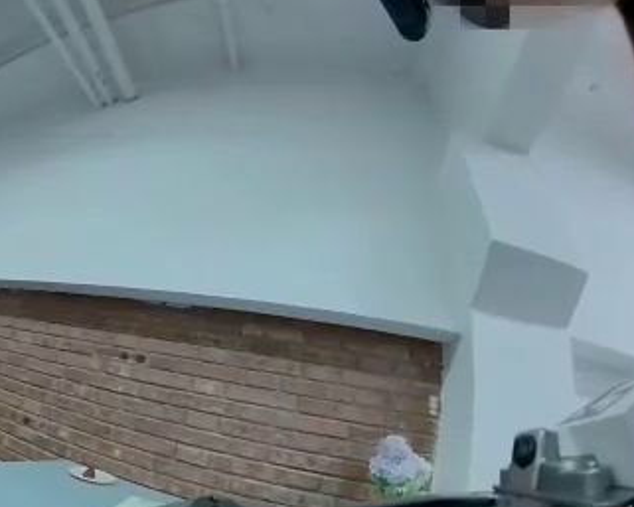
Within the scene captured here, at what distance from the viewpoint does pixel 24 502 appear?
24.3cm

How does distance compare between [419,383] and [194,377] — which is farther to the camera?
[419,383]

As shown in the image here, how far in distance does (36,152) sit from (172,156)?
1.009 m

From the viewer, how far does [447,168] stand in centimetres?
128.6

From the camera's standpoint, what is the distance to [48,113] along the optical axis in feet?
5.270

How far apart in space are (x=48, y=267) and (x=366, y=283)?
1242 mm

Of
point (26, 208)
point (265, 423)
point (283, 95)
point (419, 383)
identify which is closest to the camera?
point (265, 423)

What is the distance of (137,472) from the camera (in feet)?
2.141

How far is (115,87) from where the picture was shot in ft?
5.147

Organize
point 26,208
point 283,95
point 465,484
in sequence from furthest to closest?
point 283,95 > point 26,208 > point 465,484

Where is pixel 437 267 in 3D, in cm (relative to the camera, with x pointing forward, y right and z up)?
(111.2, 42.6, -3.6)

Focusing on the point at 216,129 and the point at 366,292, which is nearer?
the point at 366,292

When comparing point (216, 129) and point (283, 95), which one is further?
point (283, 95)

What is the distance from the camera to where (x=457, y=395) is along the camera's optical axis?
89.4cm

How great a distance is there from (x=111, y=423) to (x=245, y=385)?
1.655ft

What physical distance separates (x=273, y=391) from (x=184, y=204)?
2.624 ft

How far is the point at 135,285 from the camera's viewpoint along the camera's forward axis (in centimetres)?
91.4

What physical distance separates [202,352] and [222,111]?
1.237 meters

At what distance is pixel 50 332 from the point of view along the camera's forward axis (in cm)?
87.0

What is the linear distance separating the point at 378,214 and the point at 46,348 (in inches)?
56.24

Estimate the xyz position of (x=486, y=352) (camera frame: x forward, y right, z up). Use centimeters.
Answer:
(89.1, 53.4, -26.5)

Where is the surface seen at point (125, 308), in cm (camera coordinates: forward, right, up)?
(97.7, -72.5, -18.1)

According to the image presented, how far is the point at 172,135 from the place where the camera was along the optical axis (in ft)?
4.577
